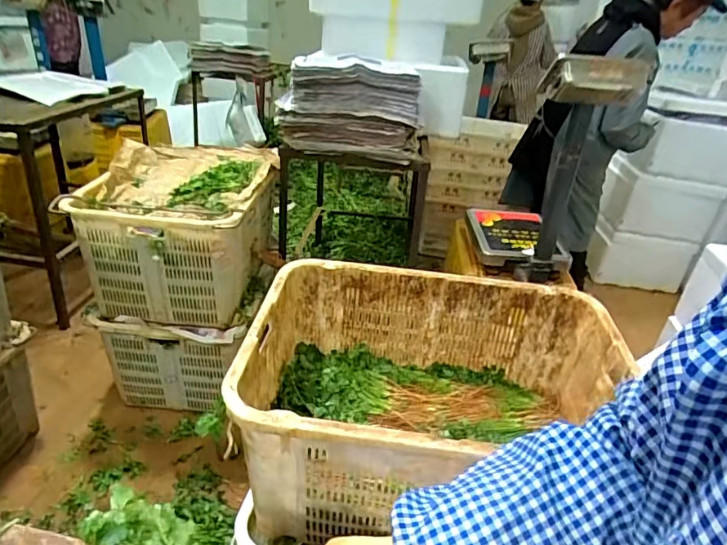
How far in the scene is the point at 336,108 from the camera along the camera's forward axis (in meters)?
1.511

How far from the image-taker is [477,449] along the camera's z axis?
0.663 m

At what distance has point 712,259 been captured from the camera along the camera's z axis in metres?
1.823

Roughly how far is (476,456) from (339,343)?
543 mm

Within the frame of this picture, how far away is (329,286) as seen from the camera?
1085 mm

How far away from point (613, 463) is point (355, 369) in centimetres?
81.3

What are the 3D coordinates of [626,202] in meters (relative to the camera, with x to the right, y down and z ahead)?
(1.390, -0.369, 2.568)

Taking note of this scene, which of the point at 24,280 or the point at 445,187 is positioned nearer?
the point at 24,280

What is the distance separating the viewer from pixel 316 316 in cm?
114.5

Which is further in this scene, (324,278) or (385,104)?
(385,104)

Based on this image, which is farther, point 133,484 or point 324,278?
point 133,484

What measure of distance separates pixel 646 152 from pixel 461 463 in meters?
2.432

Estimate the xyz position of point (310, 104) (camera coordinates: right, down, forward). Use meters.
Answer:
(-0.165, -0.525, 1.522)

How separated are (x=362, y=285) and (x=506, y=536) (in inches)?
30.88

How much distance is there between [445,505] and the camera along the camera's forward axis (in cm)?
34.2

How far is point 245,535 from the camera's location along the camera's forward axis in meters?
0.886

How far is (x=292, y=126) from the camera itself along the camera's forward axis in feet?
5.059

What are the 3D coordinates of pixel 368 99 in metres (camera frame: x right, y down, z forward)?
(0.016, -0.537, 1.512)

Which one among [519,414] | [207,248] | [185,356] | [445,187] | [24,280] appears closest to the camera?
[519,414]

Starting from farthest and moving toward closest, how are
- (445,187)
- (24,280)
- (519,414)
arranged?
(445,187) → (24,280) → (519,414)

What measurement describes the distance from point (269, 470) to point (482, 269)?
1.149 metres

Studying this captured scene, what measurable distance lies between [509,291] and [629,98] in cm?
69.3

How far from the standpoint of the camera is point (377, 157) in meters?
1.590
